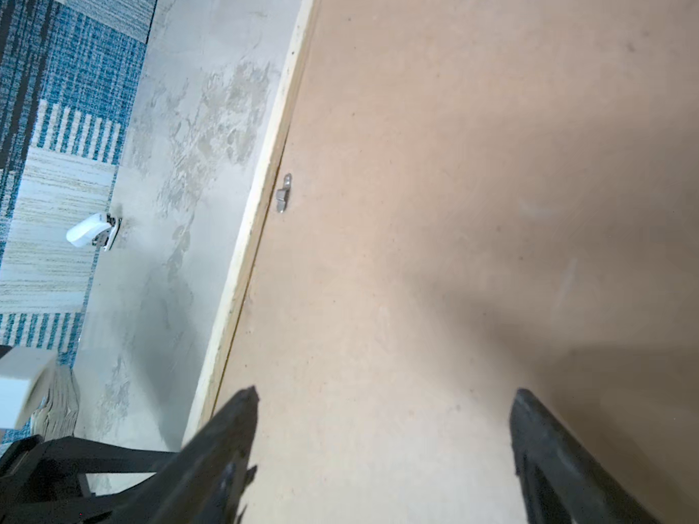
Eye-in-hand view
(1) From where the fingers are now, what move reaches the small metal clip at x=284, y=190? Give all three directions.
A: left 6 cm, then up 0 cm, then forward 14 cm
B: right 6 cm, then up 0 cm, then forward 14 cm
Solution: A
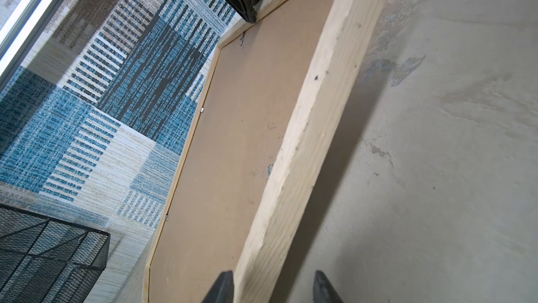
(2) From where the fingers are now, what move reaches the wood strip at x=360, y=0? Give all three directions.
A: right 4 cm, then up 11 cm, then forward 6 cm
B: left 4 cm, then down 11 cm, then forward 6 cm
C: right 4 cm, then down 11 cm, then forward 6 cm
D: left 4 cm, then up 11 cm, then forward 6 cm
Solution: A
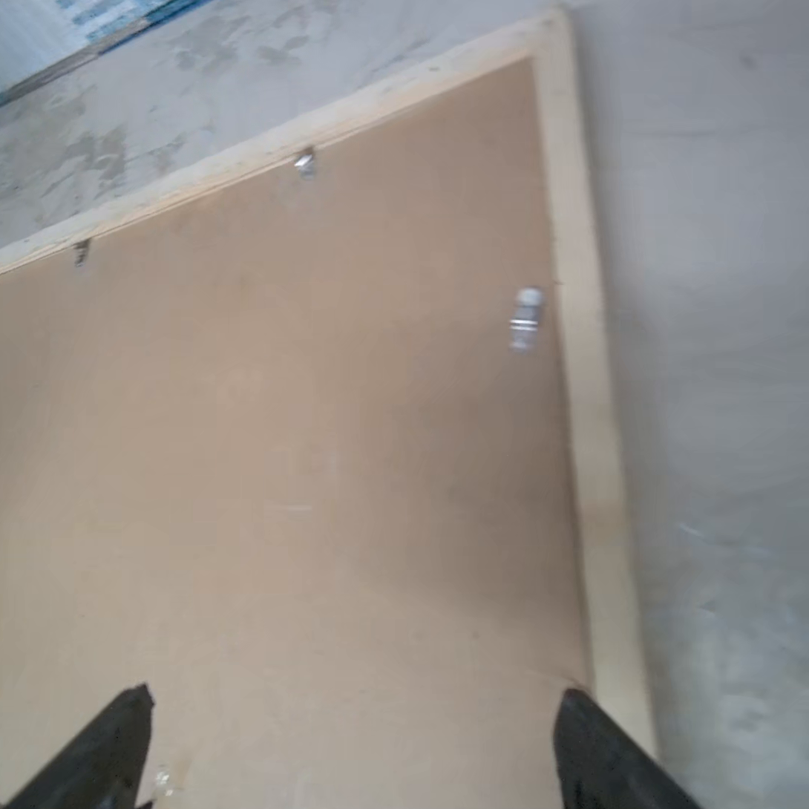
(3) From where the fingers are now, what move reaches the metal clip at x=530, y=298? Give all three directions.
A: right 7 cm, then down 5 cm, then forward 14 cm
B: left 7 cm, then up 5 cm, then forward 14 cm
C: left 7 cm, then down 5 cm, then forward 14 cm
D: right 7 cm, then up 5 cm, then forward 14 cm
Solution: D
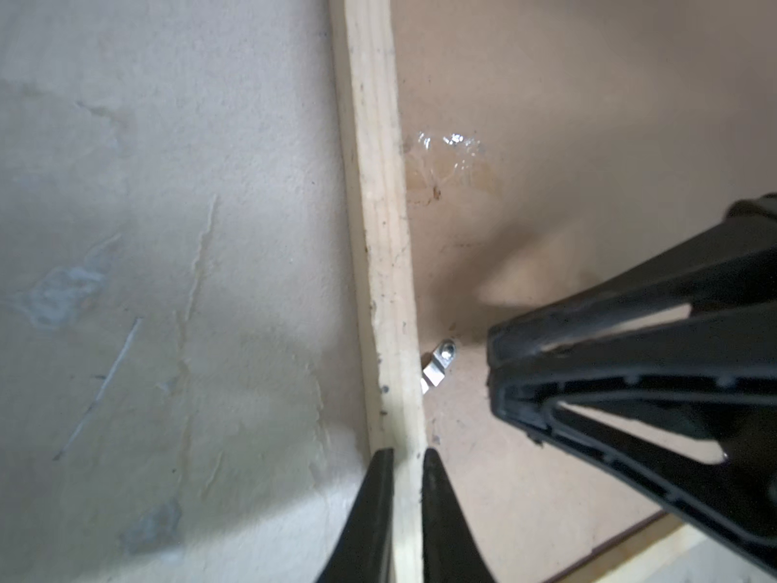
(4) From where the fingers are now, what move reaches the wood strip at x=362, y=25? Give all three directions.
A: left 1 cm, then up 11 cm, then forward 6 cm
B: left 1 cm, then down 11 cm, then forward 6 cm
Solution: A
